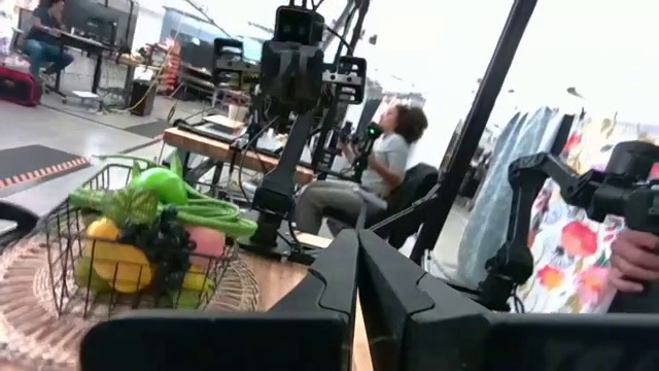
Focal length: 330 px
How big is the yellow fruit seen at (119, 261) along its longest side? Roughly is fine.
95 millimeters
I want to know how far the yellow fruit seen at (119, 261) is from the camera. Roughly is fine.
402 millimeters
